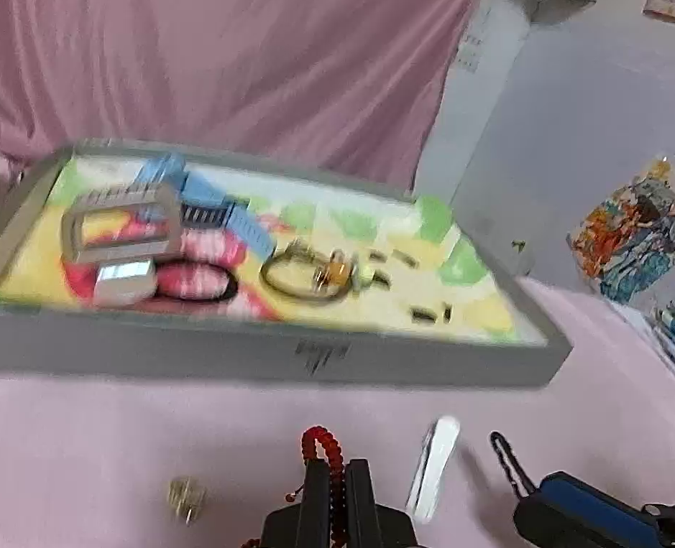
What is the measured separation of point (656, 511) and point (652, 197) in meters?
0.974

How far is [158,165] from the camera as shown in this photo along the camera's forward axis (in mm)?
275

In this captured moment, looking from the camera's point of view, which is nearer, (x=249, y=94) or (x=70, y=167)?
(x=70, y=167)

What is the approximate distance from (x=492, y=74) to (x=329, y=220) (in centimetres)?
121.3

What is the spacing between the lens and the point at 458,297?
33.9 centimetres

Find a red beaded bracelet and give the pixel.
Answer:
[324, 443]

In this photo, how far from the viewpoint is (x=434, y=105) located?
1279 millimetres

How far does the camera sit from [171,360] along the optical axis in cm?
17.0

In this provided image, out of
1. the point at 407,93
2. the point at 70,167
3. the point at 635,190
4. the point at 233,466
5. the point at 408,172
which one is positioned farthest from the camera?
the point at 408,172

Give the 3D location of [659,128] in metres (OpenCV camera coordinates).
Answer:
(0.757, -0.396, 0.818)

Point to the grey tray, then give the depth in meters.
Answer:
[256,350], 0.178 meters

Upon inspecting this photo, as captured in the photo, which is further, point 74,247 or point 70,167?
point 70,167

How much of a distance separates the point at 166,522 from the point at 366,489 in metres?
0.078

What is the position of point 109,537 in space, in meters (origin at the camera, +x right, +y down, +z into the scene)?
(-0.075, 0.082, 0.111)

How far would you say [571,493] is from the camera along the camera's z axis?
13.3cm

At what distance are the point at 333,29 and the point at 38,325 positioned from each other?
1.168 m

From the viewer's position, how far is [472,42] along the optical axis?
121.7 centimetres

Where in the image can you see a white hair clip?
[435, 465]

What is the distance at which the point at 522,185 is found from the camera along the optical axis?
1.241 meters

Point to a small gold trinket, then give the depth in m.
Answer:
(185, 497), 0.132 m

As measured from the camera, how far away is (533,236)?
1.188 metres
